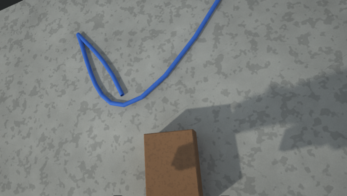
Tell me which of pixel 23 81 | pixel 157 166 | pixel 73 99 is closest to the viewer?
pixel 157 166

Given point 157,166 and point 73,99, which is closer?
point 157,166

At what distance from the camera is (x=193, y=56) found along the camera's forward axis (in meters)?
0.21

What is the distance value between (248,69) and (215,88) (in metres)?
0.04

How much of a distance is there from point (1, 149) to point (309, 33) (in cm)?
37.4

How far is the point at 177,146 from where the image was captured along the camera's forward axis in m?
0.16

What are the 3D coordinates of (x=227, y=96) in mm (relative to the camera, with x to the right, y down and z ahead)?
(55, -1, 193)

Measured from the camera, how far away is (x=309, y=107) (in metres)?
0.18

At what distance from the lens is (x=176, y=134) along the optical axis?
0.16m

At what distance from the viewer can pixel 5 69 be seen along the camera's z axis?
26.6 cm

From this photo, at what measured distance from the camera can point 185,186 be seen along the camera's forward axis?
0.490 ft

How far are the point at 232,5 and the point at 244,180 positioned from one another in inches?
7.35

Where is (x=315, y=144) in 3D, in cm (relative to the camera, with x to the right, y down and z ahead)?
(12.5, 4.1, 16.7)

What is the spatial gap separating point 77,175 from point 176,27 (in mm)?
199

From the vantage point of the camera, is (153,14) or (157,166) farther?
(153,14)

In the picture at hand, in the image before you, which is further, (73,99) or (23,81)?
(23,81)

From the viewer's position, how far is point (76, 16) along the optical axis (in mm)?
263

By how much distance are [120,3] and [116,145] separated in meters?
0.18

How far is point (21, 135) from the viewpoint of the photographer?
0.23 meters

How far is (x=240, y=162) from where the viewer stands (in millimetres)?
176

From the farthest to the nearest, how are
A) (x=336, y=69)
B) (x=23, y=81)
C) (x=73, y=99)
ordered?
(x=23, y=81)
(x=73, y=99)
(x=336, y=69)

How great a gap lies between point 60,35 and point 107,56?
83 millimetres

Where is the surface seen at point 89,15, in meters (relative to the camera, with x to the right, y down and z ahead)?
(-0.114, -0.113, 0.259)
